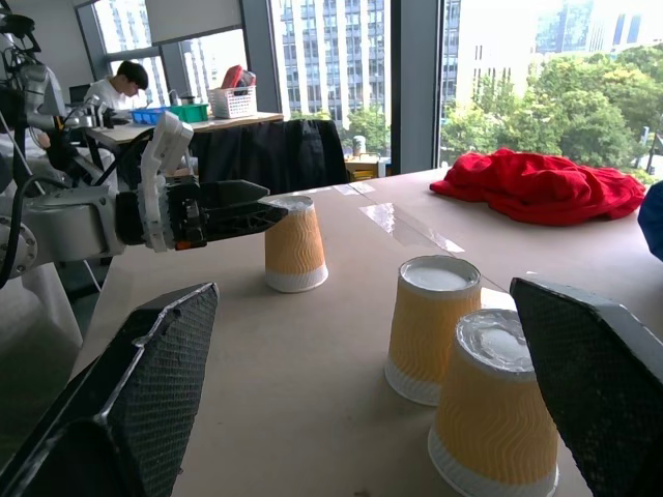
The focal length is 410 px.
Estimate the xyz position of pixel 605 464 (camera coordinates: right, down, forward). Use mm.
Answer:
(48, 37, 70)

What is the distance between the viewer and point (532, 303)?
0.299ft

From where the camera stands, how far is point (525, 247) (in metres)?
0.49

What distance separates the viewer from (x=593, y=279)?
415 mm

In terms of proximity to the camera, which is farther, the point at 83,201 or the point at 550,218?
the point at 550,218

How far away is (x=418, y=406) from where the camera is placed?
0.913ft

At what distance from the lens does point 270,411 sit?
0.28 metres

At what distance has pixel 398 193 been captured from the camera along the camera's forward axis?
0.72 m

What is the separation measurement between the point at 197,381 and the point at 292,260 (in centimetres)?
32.0

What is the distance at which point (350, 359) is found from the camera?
332 millimetres

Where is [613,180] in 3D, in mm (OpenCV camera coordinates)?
(397, -94, 560)

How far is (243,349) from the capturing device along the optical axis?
13.63 inches

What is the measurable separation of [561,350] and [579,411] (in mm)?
11

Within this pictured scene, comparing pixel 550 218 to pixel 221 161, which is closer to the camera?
pixel 550 218

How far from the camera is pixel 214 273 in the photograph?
0.48 metres

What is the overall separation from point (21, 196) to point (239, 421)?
229 millimetres

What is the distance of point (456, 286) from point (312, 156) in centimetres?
96.1

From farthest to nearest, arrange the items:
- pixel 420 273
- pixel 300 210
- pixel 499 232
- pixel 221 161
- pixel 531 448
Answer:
pixel 221 161 > pixel 499 232 > pixel 300 210 > pixel 420 273 > pixel 531 448

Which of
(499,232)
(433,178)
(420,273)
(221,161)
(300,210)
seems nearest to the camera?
(420,273)

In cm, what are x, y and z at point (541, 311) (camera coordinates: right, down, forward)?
(4.6, 1.3, 8.8)

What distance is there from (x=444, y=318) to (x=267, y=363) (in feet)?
0.48

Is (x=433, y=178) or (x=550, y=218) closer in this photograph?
(x=550, y=218)

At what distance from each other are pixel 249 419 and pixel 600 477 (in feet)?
0.79
